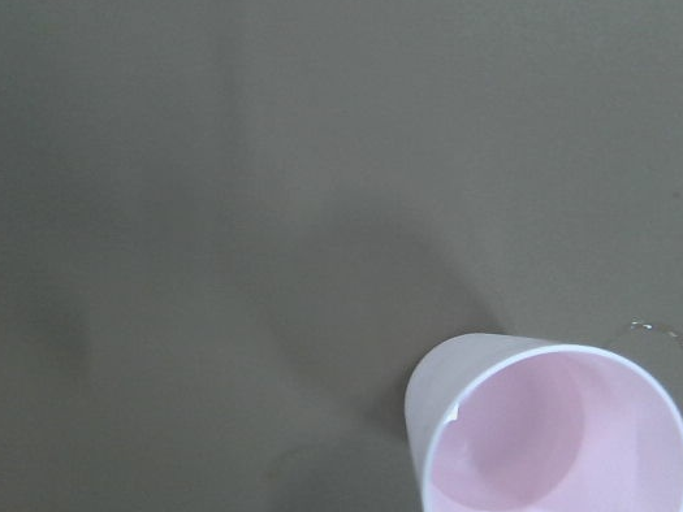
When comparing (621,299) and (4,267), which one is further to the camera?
(621,299)

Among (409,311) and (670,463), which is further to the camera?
(409,311)

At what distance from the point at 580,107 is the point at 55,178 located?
0.685 ft

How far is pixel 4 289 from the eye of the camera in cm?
23.0

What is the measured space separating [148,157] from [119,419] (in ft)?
0.337

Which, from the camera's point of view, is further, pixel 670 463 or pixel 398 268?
pixel 398 268

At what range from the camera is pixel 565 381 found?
0.234m

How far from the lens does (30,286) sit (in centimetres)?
23.1

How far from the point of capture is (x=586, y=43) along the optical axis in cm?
24.7

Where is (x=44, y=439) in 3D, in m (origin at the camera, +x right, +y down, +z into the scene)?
(-0.116, 0.072, 0.234)

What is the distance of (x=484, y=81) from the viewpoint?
24.4cm

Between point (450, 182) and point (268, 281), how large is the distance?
0.272 ft

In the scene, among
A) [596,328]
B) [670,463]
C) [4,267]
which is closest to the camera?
[670,463]

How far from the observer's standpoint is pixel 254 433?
0.789 feet

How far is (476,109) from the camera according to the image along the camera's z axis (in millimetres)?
244

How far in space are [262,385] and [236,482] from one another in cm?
4.1

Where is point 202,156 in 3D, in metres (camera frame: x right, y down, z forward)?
(-0.054, -0.038, 0.235)

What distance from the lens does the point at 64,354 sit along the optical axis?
9.18 inches

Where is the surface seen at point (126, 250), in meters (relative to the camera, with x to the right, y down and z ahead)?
(-0.083, -0.002, 0.234)

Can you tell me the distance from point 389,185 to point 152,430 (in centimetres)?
13.5

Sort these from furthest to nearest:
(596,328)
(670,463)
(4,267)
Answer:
(596,328)
(4,267)
(670,463)

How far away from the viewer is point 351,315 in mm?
242

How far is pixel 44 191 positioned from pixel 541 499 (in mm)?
223
